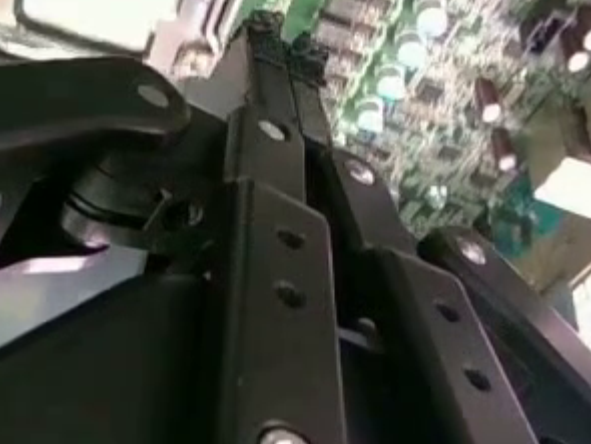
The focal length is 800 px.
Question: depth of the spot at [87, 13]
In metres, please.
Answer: About 0.222 m.

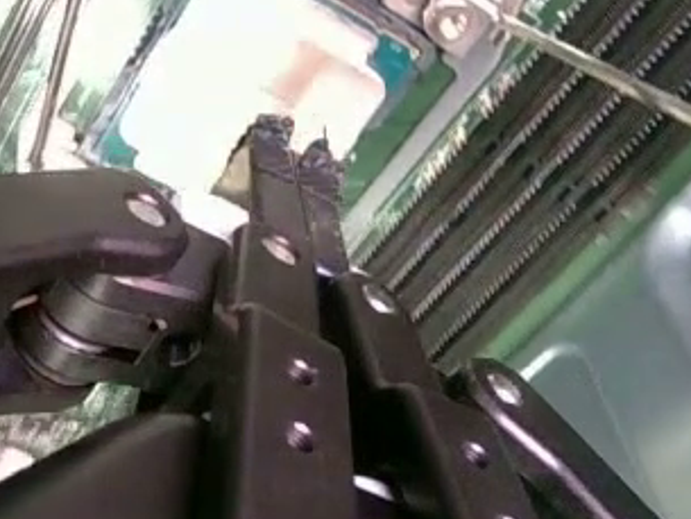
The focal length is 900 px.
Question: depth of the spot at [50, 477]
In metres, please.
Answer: About 0.071 m.

